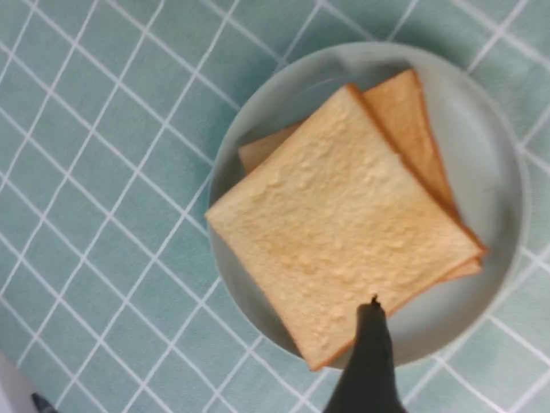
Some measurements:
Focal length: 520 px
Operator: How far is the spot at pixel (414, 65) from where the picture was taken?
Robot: approximately 28.4 cm
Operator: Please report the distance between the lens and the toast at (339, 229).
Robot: approximately 28.4 cm
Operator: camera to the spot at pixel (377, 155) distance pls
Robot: approximately 26.9 cm
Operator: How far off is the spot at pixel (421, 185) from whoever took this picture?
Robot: approximately 26.3 cm
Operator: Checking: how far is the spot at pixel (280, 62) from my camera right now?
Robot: approximately 33.3 cm
